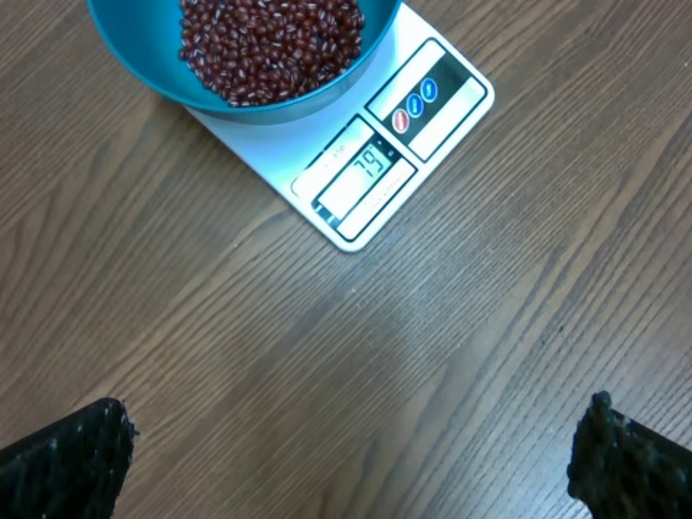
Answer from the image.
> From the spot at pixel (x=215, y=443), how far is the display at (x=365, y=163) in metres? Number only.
0.214
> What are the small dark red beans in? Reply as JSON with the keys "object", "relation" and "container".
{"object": "beans", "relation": "in", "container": "blue bowl"}
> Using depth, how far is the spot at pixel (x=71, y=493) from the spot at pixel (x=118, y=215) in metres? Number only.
0.287
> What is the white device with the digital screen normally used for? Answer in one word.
Weighing
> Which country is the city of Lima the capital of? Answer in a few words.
Peru
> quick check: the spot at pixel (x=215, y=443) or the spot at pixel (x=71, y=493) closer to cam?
spot at pixel (x=71, y=493)
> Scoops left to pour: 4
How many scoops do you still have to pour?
4 scoops
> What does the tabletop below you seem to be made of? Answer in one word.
Wood
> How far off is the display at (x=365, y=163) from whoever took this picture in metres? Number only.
0.312
